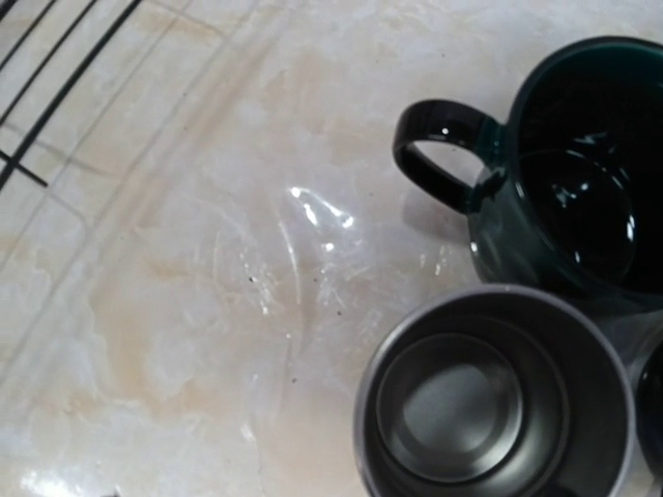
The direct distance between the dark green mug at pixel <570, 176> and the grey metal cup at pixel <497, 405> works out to 10.5 cm.
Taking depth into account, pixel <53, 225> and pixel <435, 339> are 18.9 cm apart.
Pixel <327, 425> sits 21.4 cm from the camera.
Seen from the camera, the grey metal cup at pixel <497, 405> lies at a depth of 21.1 cm.
